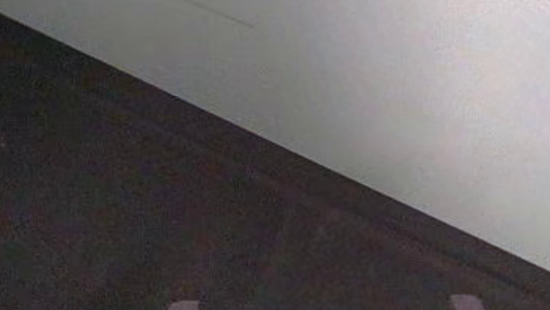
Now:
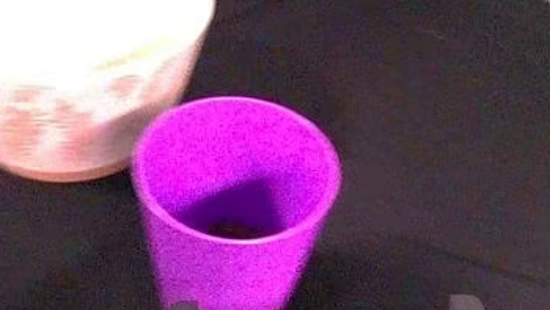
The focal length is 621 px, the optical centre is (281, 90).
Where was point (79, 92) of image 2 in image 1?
out of view
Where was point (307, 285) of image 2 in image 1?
out of view
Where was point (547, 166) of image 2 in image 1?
out of view
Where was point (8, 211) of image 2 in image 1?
out of view
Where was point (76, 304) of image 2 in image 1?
out of view
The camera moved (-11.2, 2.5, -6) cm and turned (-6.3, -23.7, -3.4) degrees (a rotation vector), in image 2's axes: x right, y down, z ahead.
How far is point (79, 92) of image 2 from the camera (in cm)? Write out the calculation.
Same point in image 1: out of view, so can't triangulate
Depth ≈ 23.0 cm
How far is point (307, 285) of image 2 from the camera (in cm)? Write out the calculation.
Same point in image 1: out of view, so can't triangulate
Depth ≈ 25.9 cm
